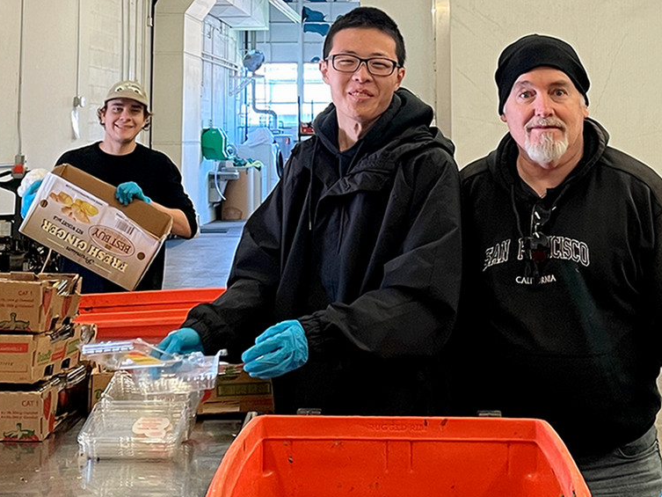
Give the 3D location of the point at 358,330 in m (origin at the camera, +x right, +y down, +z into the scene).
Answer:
(0.06, 0.17, 1.96)

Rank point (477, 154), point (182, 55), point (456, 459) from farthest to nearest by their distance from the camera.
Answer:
point (182, 55), point (477, 154), point (456, 459)

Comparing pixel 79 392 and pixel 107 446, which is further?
pixel 79 392

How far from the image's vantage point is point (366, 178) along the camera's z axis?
2.12 metres

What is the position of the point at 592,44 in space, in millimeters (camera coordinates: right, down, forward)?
(1543, -1204, 5448)

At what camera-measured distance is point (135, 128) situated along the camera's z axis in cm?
411

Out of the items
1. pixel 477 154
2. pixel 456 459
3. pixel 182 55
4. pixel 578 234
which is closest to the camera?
pixel 456 459

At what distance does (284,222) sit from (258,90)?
15478 millimetres

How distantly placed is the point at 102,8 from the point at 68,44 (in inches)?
40.1

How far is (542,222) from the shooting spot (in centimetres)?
204

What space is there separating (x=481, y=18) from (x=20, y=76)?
425 cm

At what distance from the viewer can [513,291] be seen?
2048mm

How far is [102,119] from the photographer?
4.28 m

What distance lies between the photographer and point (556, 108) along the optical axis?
2020mm

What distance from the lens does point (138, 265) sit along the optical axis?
9.31ft

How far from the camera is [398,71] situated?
2256 mm

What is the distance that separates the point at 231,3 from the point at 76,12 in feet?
13.3

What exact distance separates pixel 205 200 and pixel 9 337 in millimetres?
11727

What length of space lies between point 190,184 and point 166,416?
9923 mm

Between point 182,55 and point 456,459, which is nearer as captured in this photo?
point 456,459

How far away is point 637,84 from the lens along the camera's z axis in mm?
5495

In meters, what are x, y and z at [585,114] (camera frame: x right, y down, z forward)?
(0.58, -0.31, 2.12)

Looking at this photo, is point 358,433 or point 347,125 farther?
point 347,125
